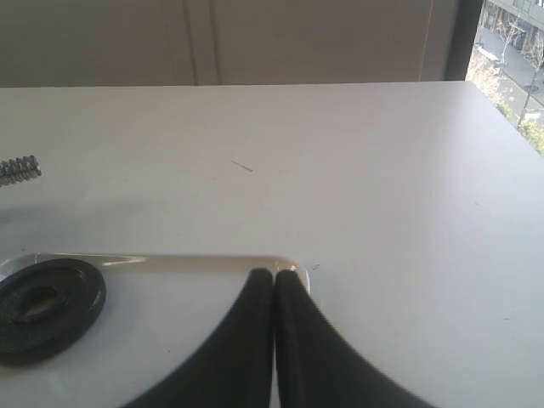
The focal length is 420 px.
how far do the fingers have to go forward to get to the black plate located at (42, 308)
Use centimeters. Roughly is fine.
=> 18 centimeters
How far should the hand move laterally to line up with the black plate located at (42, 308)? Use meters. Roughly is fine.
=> 0.18 meters left
